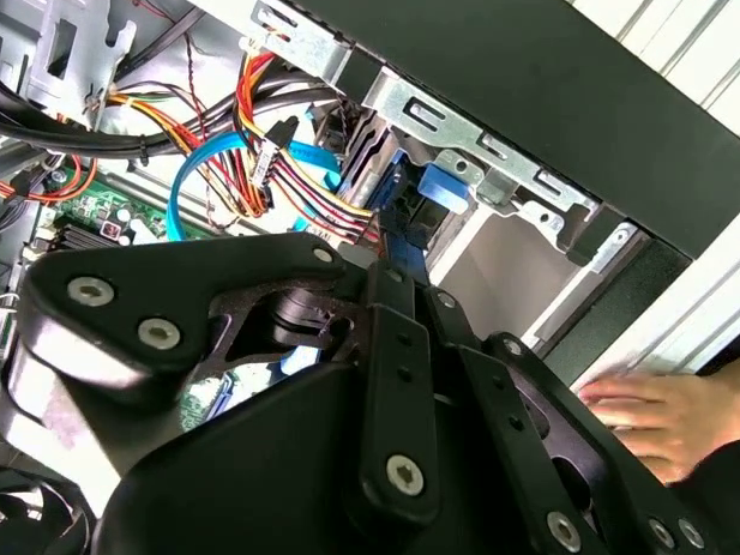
[request] Tell which is farther away: the spot at [326, 207] or the spot at [356, 80].
[reply] spot at [326, 207]
[request] What is the depth value of the spot at [660, 279], in inches? Just the number.
[reply] 6.4
[request] What's the spatial distance between the spot at [143, 211] and the spot at [356, 80], in inches? Just the number.
[reply] 8.9
[request] I'd like the distance from the camera to the spot at [143, 211]. (Unit: inches) Just the number.
[reply] 12.1
